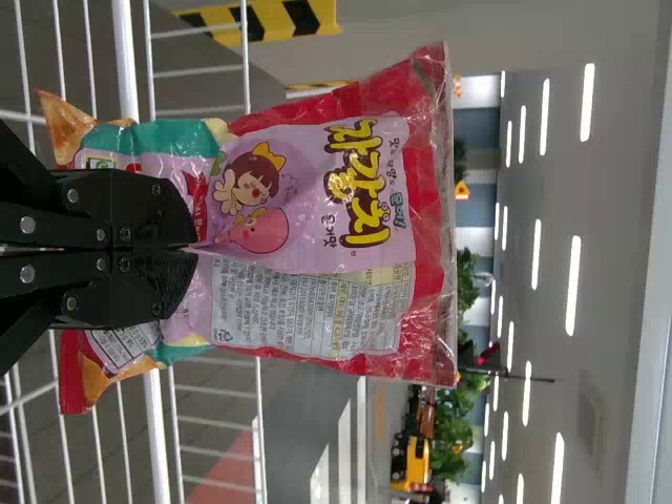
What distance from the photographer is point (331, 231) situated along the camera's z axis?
0.610 ft

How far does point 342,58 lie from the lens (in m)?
1.59

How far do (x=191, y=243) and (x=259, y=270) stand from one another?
0.03 metres

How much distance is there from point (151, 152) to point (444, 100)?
144 millimetres

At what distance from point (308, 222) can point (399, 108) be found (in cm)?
7.5

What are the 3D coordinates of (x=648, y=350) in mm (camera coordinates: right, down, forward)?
(183, 60, 239)

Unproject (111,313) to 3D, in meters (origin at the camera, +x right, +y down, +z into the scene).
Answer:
(-0.081, 0.024, 0.148)

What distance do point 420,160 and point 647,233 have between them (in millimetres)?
146

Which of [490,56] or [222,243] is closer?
[222,243]

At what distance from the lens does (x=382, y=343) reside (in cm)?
22.0

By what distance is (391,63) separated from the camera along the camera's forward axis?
65.28 inches

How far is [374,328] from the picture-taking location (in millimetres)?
209

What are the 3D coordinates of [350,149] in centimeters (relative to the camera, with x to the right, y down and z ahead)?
(0.7, -4.6, 19.4)

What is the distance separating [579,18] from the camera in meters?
1.22

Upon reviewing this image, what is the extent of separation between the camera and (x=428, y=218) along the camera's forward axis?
204 mm

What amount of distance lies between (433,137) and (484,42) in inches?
57.67

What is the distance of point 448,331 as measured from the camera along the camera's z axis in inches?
8.71

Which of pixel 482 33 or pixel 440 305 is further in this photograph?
pixel 482 33

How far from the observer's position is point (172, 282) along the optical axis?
17.8 cm

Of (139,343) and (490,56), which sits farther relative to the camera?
(490,56)

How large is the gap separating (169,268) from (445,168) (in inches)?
5.43
